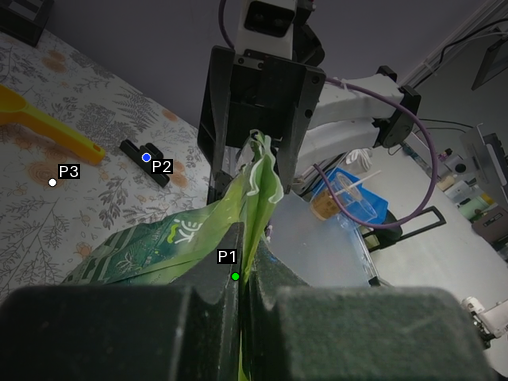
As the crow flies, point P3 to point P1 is 39 centimetres.
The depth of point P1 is 8 centimetres.
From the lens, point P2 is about 51 centimetres away.
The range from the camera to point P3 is 39 centimetres.
